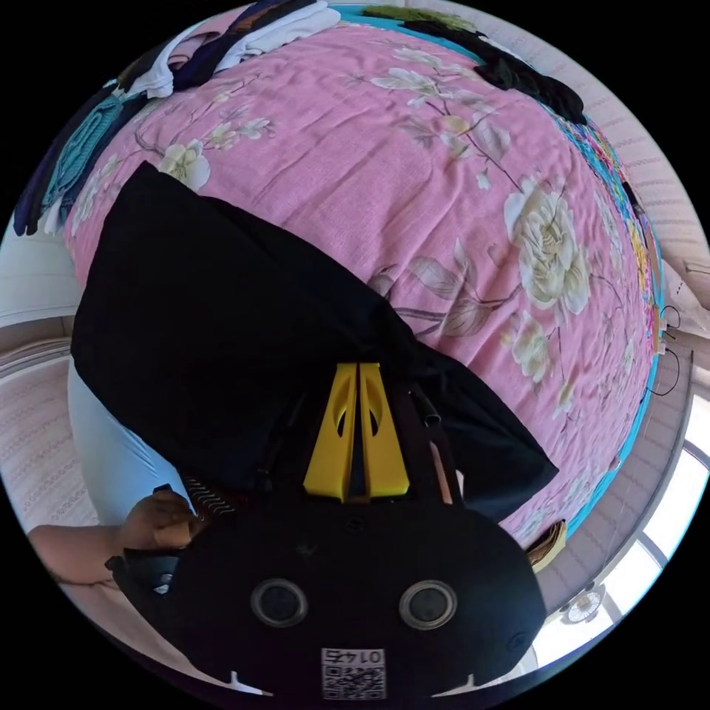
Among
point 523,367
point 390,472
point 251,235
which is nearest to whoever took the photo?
point 390,472

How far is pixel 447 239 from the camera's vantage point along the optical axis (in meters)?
0.154

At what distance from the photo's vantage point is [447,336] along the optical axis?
165 mm

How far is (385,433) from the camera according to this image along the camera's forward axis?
0.076 m

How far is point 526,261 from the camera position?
0.527ft

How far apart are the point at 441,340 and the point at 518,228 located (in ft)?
0.554

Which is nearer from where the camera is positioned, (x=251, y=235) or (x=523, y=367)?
(x=251, y=235)

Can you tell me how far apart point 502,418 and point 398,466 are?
0.171 meters

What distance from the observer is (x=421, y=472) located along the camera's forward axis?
0.203 ft

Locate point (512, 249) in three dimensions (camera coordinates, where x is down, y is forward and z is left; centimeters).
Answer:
(-11.9, 16.0, -16.7)

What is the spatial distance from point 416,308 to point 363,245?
6.6 centimetres

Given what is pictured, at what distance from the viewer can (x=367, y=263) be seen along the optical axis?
0.151 m

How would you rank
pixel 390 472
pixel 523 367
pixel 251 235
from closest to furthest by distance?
pixel 390 472 → pixel 251 235 → pixel 523 367

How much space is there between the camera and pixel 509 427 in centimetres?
17.3

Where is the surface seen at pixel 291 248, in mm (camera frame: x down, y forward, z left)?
(-86, 137, 47)

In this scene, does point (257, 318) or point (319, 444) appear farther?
point (257, 318)

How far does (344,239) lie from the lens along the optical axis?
0.145 m

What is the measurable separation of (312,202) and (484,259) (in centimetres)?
16.2

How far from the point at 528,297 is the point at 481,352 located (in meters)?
0.088

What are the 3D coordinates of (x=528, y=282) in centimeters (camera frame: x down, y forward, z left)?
(-8.5, 16.3, -18.4)

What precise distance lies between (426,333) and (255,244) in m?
0.153

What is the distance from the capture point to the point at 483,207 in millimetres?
152

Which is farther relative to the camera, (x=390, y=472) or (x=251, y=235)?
(x=251, y=235)
